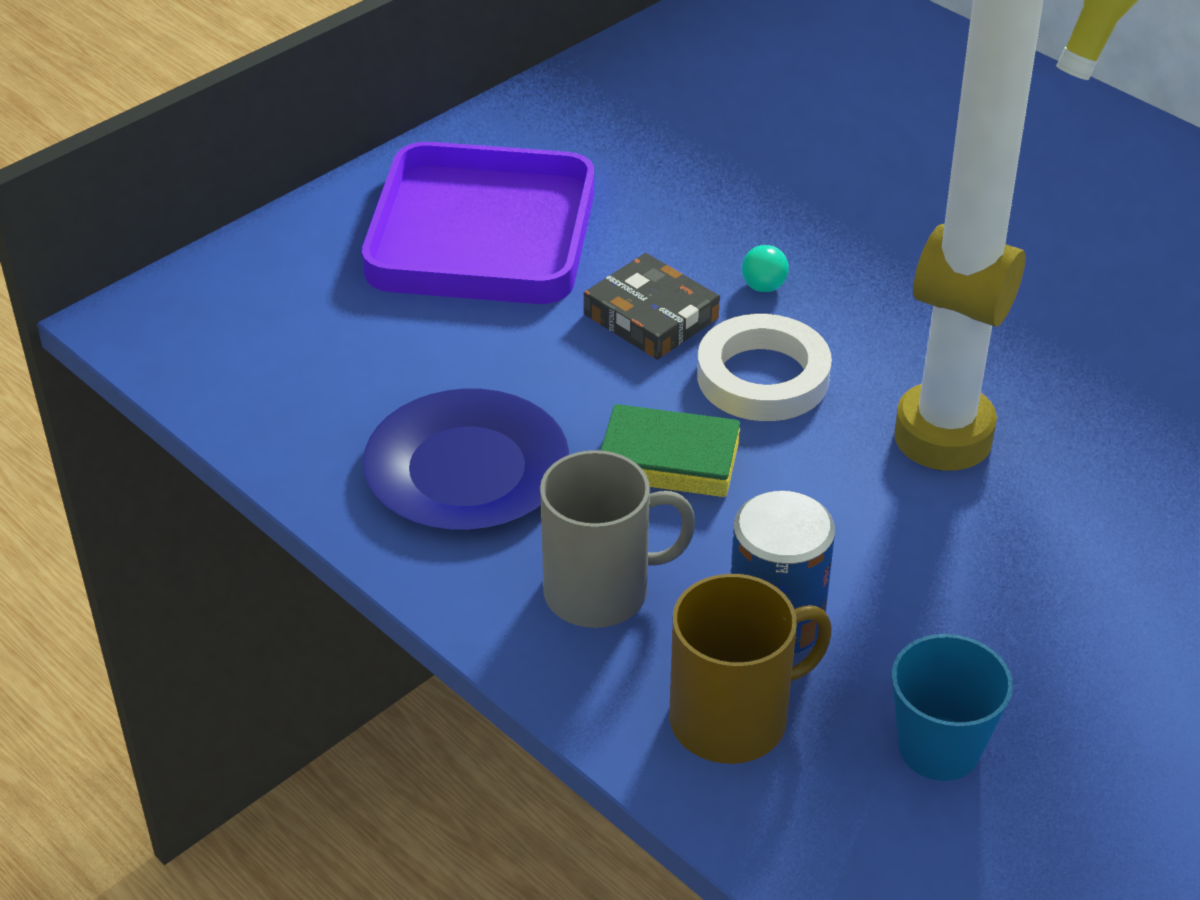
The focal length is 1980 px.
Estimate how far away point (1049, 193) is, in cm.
193.3
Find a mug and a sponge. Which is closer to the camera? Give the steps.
Mug: at (601, 555), depth ≈ 146.6 cm
Sponge: at (675, 447), depth ≈ 163.0 cm
Compare the depths: 146.6 < 163.0
Closer: mug
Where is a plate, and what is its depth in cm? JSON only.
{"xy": [463, 458], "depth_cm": 165.3}
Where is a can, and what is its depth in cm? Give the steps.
Pixel: (787, 551)
Edge pixels: (732, 543), (832, 554)
Apparent size = sqrt((832 - 732)^2 + (554 - 543)^2) = 101 px
True size ≈ 7.2 cm
Distance from the camera = focal length * true size / apparent size = 1980 * 7.2 / 101 = 141.1 cm
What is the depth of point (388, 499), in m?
1.603
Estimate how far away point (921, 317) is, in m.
1.794
